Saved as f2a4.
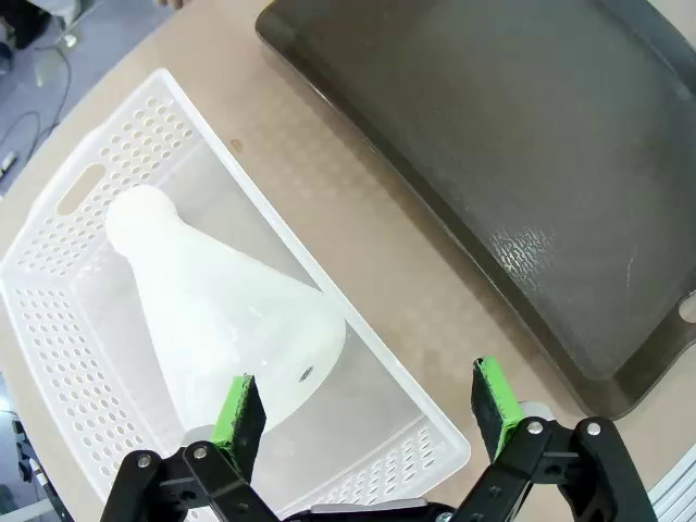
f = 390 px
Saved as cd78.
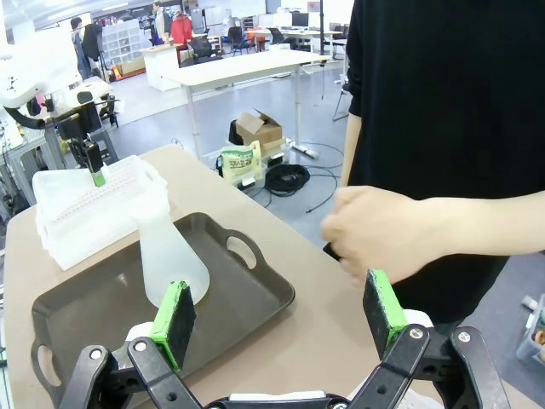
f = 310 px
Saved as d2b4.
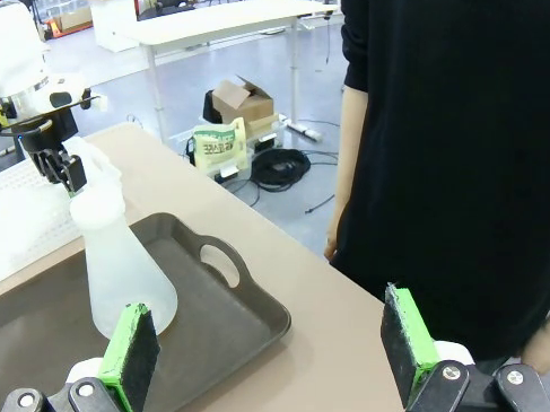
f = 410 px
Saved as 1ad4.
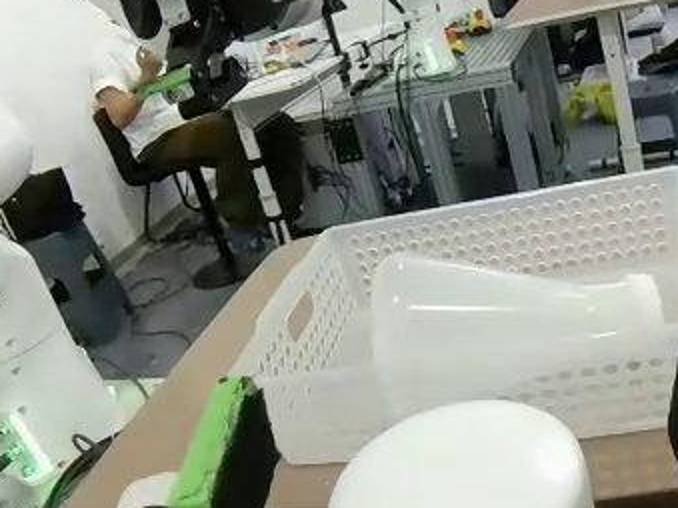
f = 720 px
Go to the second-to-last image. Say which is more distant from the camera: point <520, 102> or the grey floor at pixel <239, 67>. The grey floor at pixel <239, 67>
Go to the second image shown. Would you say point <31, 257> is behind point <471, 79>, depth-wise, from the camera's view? Yes
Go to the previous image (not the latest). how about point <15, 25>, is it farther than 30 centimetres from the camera Yes
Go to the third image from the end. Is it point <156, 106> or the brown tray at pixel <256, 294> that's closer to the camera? The brown tray at pixel <256, 294>
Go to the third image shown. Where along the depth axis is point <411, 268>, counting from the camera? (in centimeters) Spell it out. Fifty centimetres
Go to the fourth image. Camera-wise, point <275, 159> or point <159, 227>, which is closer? Point <275, 159>
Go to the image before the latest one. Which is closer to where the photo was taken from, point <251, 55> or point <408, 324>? Point <408, 324>
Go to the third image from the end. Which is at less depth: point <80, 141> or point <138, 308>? Point <138, 308>
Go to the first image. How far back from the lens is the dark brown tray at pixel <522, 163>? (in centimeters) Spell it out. Twenty-four centimetres
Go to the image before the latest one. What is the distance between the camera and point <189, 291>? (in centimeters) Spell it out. Forty-nine centimetres
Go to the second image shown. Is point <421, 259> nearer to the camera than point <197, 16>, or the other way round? Point <421, 259>
